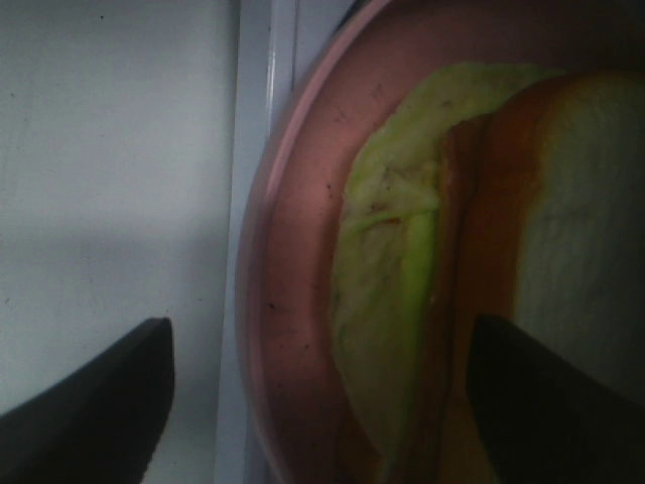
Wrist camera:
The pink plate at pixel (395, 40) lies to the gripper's right.
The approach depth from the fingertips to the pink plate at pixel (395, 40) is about 7.2 cm.
